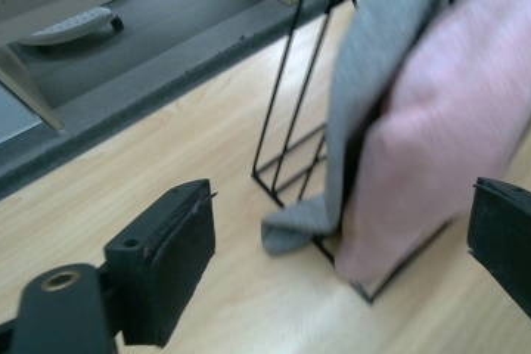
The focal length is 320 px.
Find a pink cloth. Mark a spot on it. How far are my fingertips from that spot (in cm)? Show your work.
Where the fingertips would meet: at (334, 198), depth ≈ 11.4 cm
Pink cloth: at (490, 55), depth ≈ 11.6 cm
Forward = object depth - fingertip depth = 11.6 - 11.4 = 0.2 cm
Right of the fingertips ≈ 5.7 cm
Down from the fingertips ≈ -5.2 cm
Distance = √(forward² + right² + down²) = √(0.2² + 5.7² + (-5.2)²) = 7.7 cm
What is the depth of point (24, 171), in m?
1.082
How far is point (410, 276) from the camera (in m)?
0.252
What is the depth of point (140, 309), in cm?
6.4
